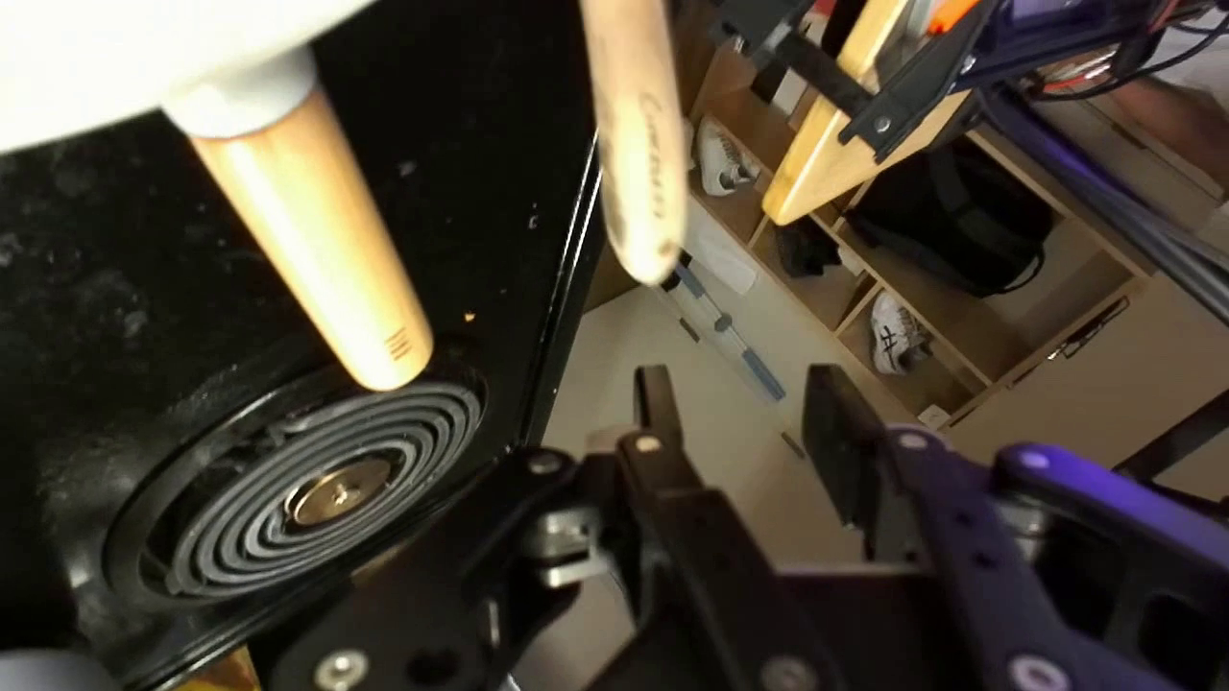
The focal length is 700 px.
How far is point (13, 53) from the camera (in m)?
0.110
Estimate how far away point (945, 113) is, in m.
0.565
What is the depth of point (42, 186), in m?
0.188
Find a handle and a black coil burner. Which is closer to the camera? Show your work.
Handle: at (283, 169), depth: about 15.9 cm
Black coil burner: at (322, 464), depth: about 38.2 cm
Comparison: 15.9 < 38.2
Closer to the camera: handle
